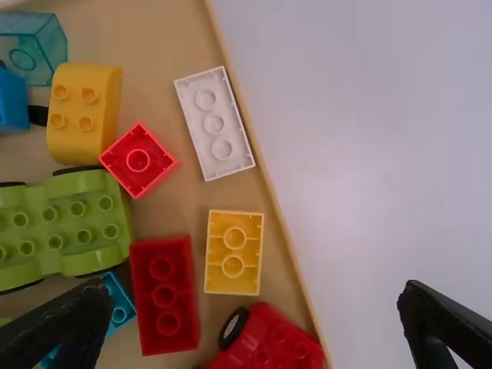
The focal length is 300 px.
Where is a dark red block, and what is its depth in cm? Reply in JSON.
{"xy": [165, 294], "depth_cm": 17.3}
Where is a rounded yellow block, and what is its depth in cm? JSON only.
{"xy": [83, 113], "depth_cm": 17.1}
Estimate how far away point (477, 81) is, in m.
0.203
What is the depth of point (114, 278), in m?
0.174
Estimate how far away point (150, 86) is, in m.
0.192
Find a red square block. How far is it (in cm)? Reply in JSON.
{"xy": [139, 161], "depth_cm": 17.2}
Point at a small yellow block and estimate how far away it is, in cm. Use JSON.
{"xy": [234, 252], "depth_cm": 17.4}
